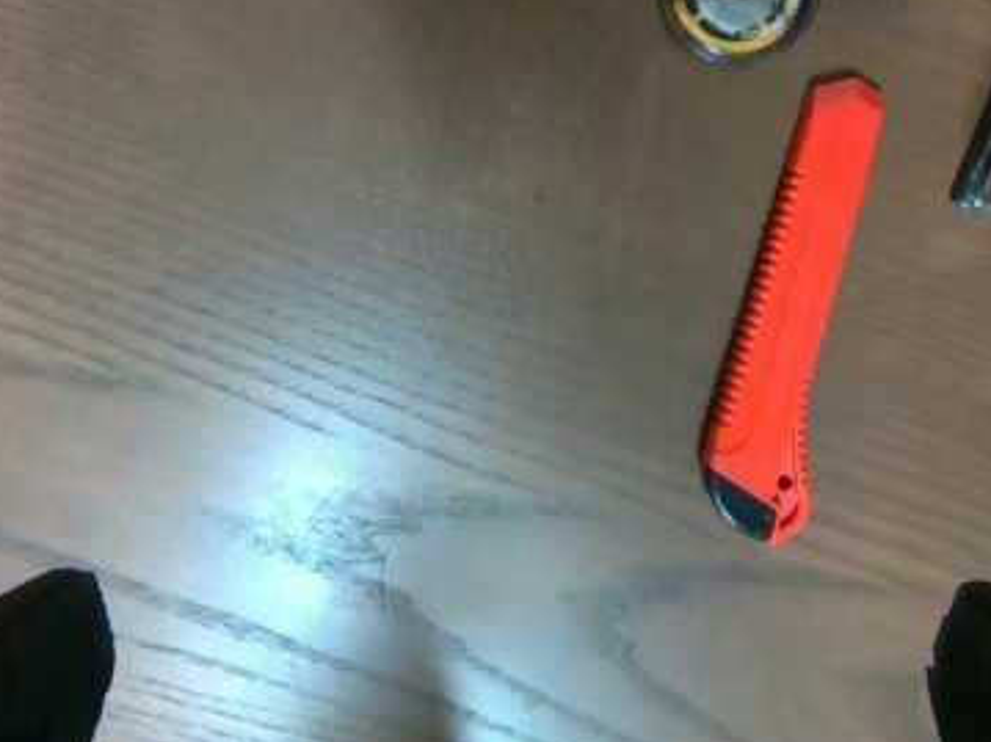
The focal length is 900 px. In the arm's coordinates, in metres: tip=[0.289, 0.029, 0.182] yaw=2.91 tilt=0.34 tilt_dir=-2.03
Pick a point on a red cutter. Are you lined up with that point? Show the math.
Red cutter: at (752, 453)
Spot straight below the gripper: (463, 336)
Offset right in the image ≈ 0.090 m
Offset up in the image ≈ -0.035 m
Image right, in the arm's axes = (cos(yaw), sin(yaw)) = (cos(2.91), sin(2.91)) = (-0.973, 0.230)
Image up, in the arm's axes = (-sin(yaw), cos(yaw)) = (-0.230, -0.973)
Move = offset right · image right + offset up · image up = 0.090 · (-0.973, 0.230) + (-0.035) · (-0.230, -0.973) = (-0.080, 0.055) m
Goal = tip + move = (0.289, 0.029) + (-0.080, 0.055) = (0.209, 0.084) m
Length of the move = √((-0.080)² + 0.055²) = 0.097 m
Lined up (within 0.02 m)? 0.097 ≥ 0.02, so no
